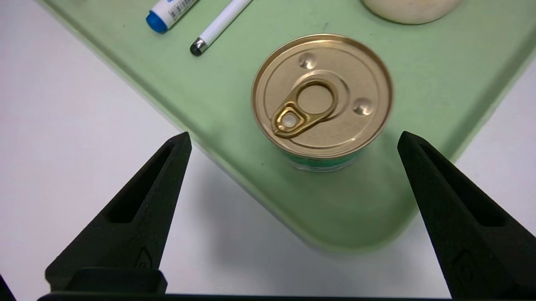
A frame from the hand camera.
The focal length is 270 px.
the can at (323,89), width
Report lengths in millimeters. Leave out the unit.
61
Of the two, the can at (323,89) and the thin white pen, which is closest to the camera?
can
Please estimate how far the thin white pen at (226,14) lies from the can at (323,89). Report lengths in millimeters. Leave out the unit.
116
